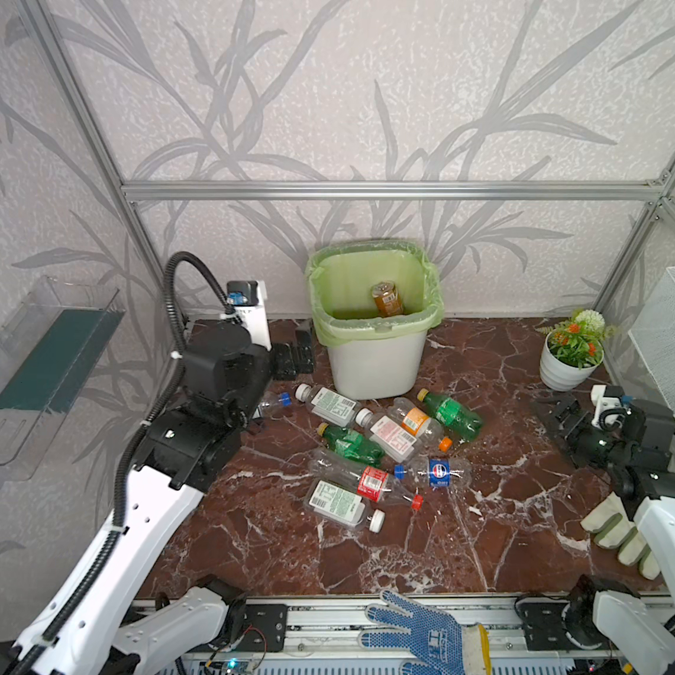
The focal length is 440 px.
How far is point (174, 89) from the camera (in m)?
0.829
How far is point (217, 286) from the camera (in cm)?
51.3
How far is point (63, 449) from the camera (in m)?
0.814
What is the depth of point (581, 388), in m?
1.081
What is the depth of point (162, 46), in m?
0.779
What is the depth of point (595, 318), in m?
1.016
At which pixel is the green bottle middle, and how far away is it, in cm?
(350, 445), 93.9 cm
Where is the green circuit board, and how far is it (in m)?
(226, 669), 0.715 m
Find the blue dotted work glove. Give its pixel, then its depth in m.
(445, 651), 0.725 m
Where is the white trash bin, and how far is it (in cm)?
(374, 368), 101.1 cm
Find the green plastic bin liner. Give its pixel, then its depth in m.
(341, 281), 1.024 m
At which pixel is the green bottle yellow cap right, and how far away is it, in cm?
(461, 423), 96.2 cm
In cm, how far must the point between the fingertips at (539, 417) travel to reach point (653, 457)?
22.0
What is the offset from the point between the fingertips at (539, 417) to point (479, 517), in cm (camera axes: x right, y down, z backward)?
-9.7, 21.2, -6.1
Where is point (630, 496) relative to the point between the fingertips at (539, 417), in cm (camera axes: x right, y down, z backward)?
3.4, 7.5, 23.0
